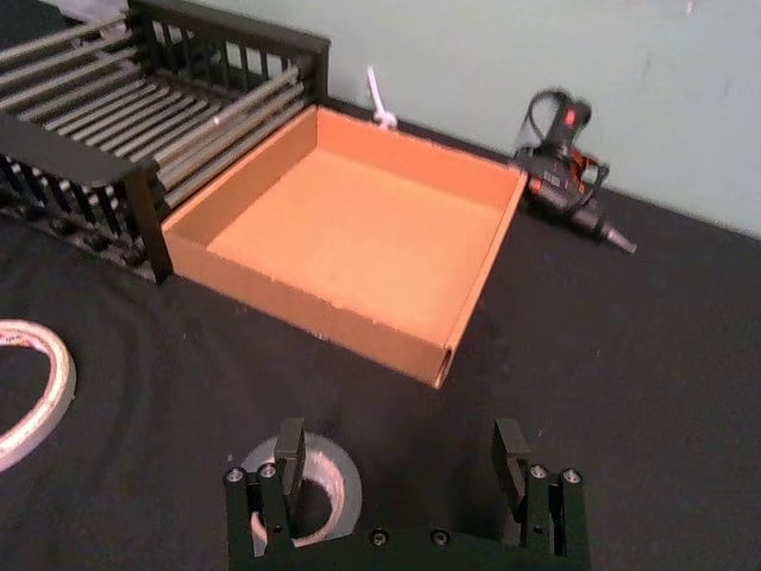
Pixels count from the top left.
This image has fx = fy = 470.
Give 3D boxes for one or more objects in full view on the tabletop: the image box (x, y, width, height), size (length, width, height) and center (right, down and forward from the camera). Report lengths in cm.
1. orange cardboard box: [163, 107, 363, 281]; [20.8, 20.1, 3.7]; [-1.3, -5.0, 35.3] cm

